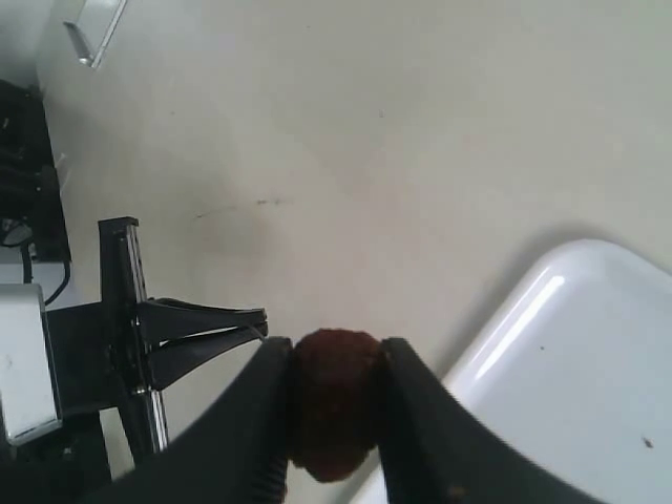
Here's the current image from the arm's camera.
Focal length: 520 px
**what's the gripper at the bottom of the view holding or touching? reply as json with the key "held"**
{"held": "a dark reddish-brown, rounded object"}

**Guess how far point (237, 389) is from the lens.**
Looks like 9.1 cm.

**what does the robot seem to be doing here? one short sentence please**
it seems to be picking up or moving a small item near a white tray.

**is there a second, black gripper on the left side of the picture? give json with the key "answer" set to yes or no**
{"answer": "yes"}

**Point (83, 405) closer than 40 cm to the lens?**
Yes.

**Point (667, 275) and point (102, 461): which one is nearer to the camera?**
The nearer one is point (667, 275).

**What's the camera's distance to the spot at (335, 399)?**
The depth is 10.1 cm.

